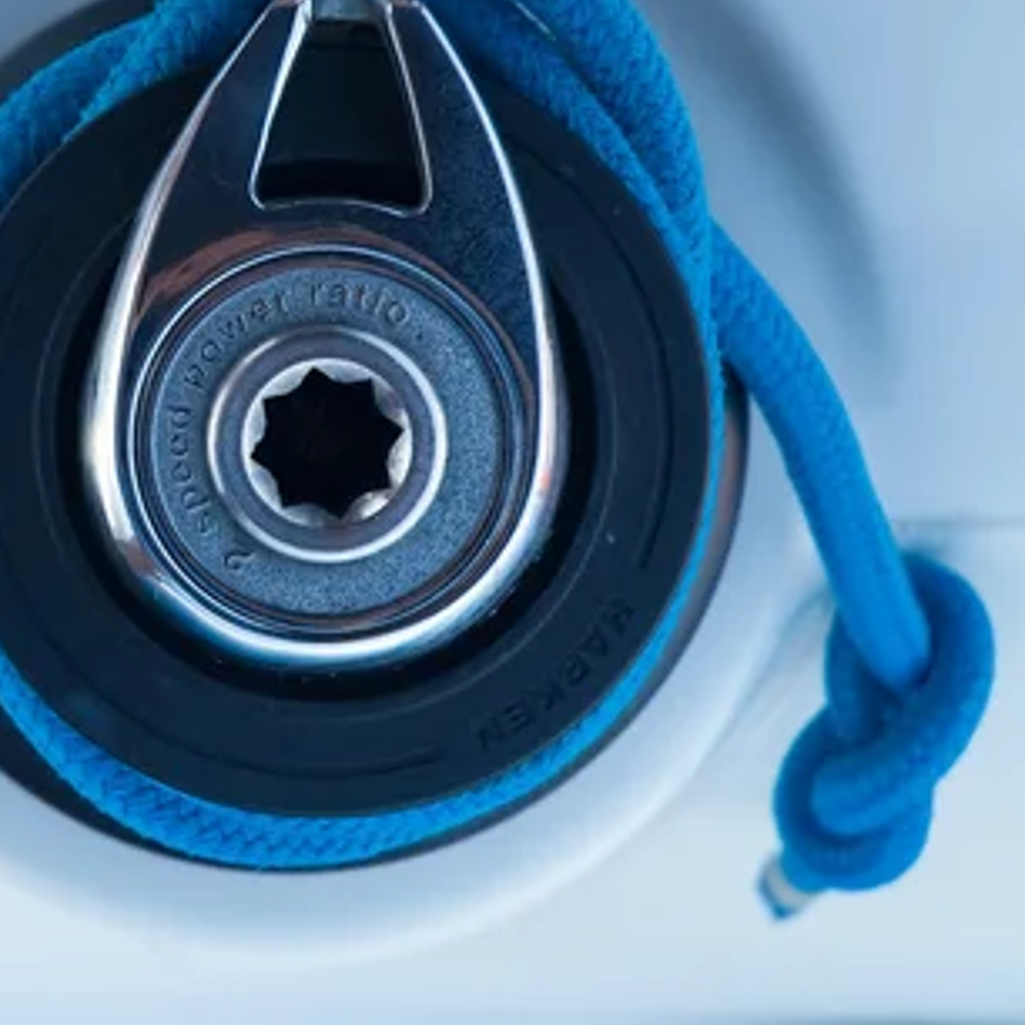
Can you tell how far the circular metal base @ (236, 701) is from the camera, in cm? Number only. 47.7
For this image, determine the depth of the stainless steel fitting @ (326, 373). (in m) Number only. 0.470
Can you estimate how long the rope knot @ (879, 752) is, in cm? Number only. 6.9
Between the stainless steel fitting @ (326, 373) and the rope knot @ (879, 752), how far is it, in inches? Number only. 6.3
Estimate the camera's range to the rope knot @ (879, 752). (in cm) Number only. 56.9
